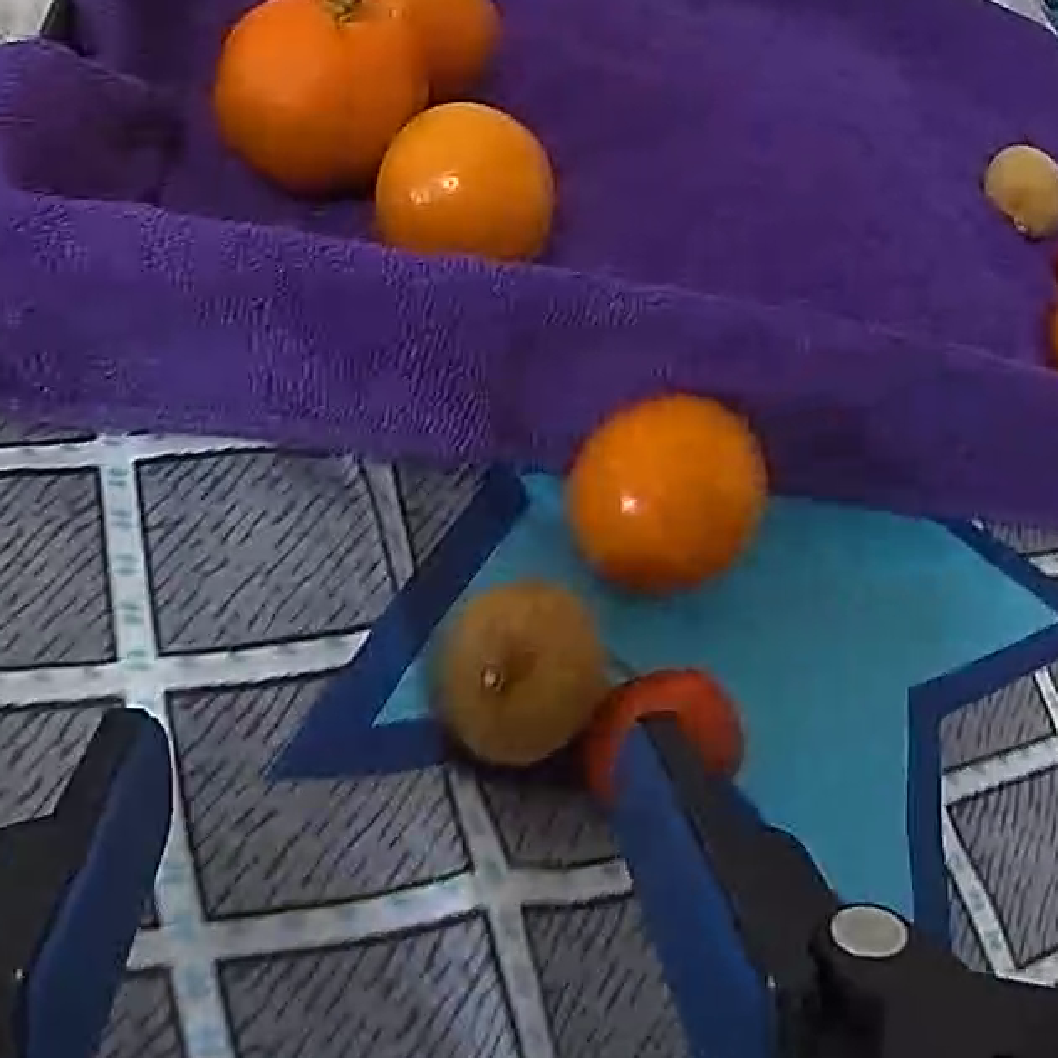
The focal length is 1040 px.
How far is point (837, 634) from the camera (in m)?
0.170
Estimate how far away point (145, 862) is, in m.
0.098
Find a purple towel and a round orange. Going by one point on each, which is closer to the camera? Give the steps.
Purple towel: pixel (767, 111), depth ≈ 26.5 cm
Round orange: pixel (664, 482), depth ≈ 15.0 cm
Depths: 15.0 < 26.5
Closer: round orange
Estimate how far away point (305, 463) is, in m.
0.166
